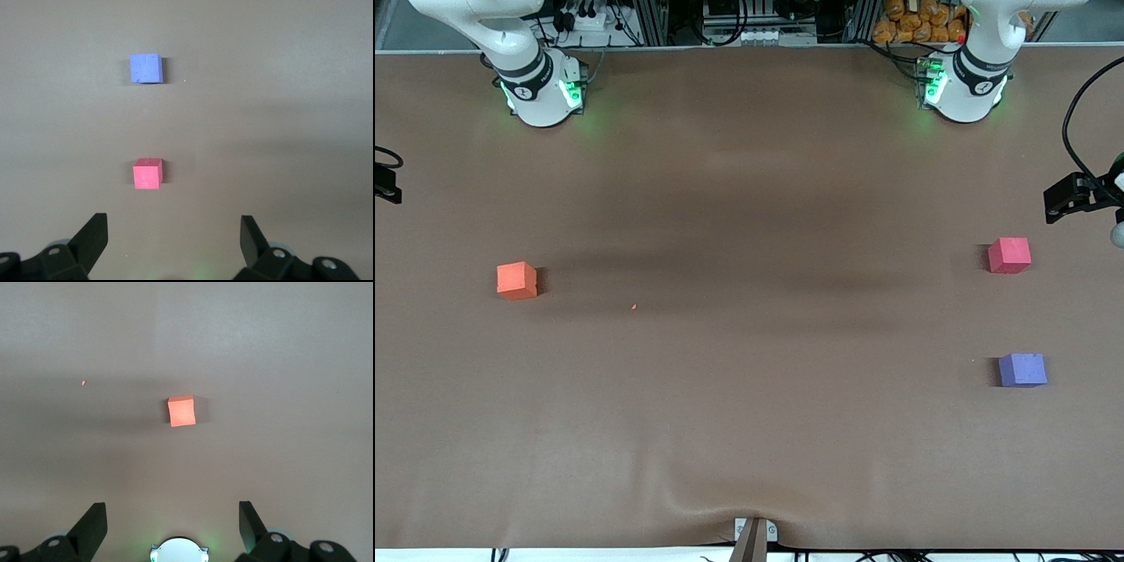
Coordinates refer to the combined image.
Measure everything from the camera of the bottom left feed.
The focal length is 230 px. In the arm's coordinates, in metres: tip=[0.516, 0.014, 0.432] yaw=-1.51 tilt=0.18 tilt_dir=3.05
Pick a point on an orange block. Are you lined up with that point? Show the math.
Orange block: pixel (182, 411)
Spot straight below the gripper: (186, 400)
Error right in the image ≈ -0.010 m
Error up in the image ≈ -0.025 m
Image right, in the arm's axes = (cos(yaw), sin(yaw)) = (cos(-1.51), sin(-1.51)) = (0.061, -0.998)
Image up, in the arm's axes = (-sin(yaw), cos(yaw)) = (0.998, 0.061)
Move = error right × image right + error up × image up = -0.010 × (0.061, -0.998) + (-0.025) × (0.998, 0.061) = (-0.026, 0.008) m
Target = tip + move = (0.516, 0.014) + (-0.026, 0.008) = (0.490, 0.022) m
Length of the move = √((-0.026)² + 0.008²) = 0.027 m
Lined up (within 0.02 m)? 0.027 ≥ 0.02, so no
